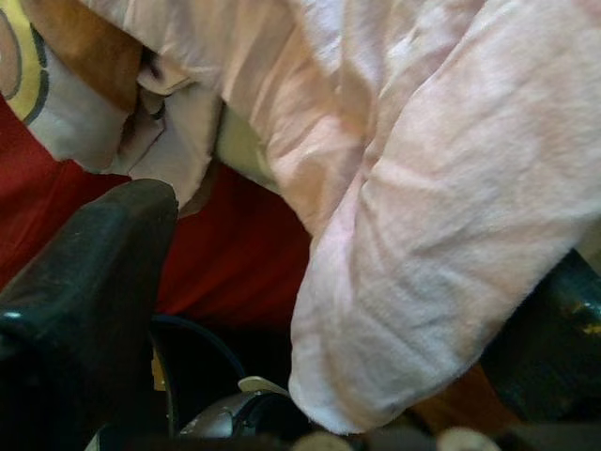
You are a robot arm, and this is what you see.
> In terms of distance from the camera, does the spot at x=343, y=323 exceed the spot at x=490, y=112?
Yes.
> What's the spatial distance between the spot at x=490, y=112 and the spot at x=323, y=378? (in meters)
Around 0.075 meters.
> What's the z-distance of the spot at x=483, y=194 from the camera? (in meters)
Around 0.061 meters.
> which one is more distant the spot at x=382, y=287 or the spot at x=323, y=378
The spot at x=323, y=378.
> Estimate depth: the spot at x=474, y=163. (in meters)
Around 0.062 meters.
> What's the z-distance of the spot at x=410, y=114 from the camera? (in meters)
Around 0.074 meters.
